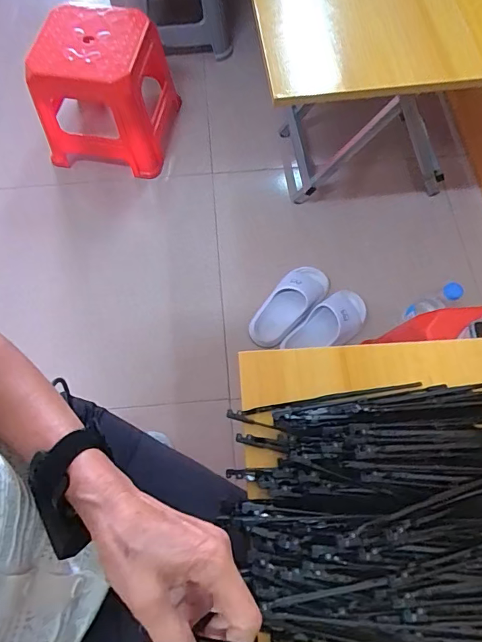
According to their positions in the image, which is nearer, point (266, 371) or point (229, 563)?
point (229, 563)

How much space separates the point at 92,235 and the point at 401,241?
78.1 centimetres

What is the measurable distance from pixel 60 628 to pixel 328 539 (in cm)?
23.0

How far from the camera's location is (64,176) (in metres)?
1.053

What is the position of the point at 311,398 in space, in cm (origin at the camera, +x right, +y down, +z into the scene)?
(6.7, 7.3, 42.3)

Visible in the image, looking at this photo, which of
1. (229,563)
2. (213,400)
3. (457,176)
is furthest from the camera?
(457,176)

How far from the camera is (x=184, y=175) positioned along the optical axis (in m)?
1.087

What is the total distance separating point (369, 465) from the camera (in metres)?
0.366

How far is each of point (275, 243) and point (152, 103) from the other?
0.536 meters

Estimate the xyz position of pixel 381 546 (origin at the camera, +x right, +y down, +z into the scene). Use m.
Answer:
(0.106, 0.170, 0.341)

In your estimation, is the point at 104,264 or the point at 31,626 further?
the point at 104,264

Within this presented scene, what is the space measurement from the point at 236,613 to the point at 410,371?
27.1cm

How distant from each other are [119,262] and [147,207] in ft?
0.528

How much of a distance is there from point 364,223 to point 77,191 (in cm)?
73.8

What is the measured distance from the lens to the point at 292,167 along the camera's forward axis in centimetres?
115.0

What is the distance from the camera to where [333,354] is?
43.6 cm

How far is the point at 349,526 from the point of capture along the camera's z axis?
0.348 meters

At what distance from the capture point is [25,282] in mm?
1024

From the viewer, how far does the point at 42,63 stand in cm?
79.8

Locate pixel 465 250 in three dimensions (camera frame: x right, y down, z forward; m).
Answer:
(0.552, -0.175, 1.073)

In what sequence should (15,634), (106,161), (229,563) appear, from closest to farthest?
(229,563) < (15,634) < (106,161)

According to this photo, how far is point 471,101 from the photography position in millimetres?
1178

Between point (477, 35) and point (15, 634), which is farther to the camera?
point (477, 35)
